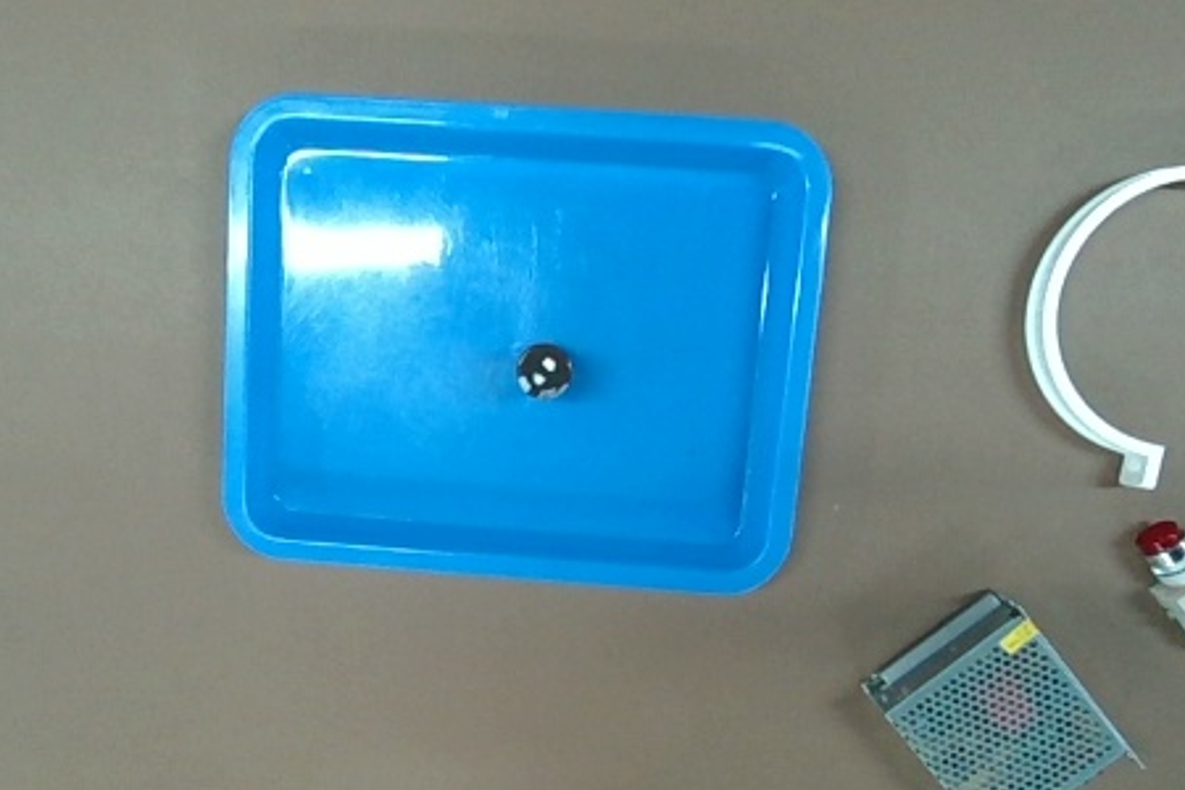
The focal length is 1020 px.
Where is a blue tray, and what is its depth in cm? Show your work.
Position in the image: (422, 243)
Edges: (227, 319), (813, 362)
Size in pixels = √((813 - 227)² + (362 - 319)²) = 588 px
Actual size ≈ 33.7 cm
Depth = focal length × actual size / size in pixels = 1020 × 33.7 / 588 = 58.5 cm
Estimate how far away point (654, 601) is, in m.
0.632
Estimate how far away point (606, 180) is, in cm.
58.6
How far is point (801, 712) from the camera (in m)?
0.640
